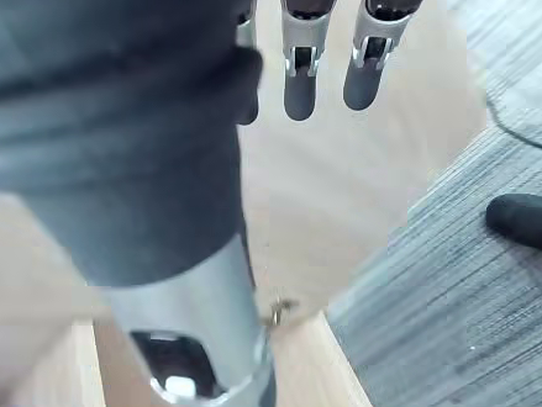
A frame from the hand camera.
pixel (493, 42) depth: 62.7 cm
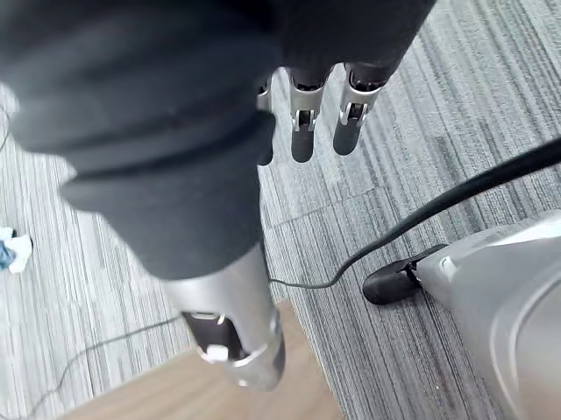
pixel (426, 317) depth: 51.4 cm
